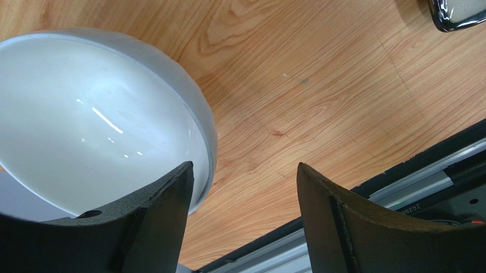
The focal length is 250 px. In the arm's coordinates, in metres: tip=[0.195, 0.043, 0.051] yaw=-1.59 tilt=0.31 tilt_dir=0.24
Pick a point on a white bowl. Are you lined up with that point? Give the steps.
White bowl: pixel (107, 121)
Going straight down, the gripper lands at: (250, 130)
Gap right in the picture ≈ -0.100 m
Gap up in the picture ≈ 0.013 m
Picture right, in the arm's axes = (cos(yaw), sin(yaw)) = (cos(-1.59), sin(-1.59)) = (-0.019, -1.000)
Picture up, in the arm's axes = (-sin(yaw), cos(yaw)) = (1.000, -0.019)
Move = gap right * picture right + gap up * picture up = -0.100 * (-0.019, -1.000) + 0.013 * (1.000, -0.019) = (0.015, 0.100) m
Target = tip + move = (0.195, 0.043) + (0.015, 0.100) = (0.210, 0.143) m
Distance to move = sqrt(0.015^2 + 0.100^2) = 0.101 m
Lined up (within 0.02 m)? 0.101 >= 0.02, so no
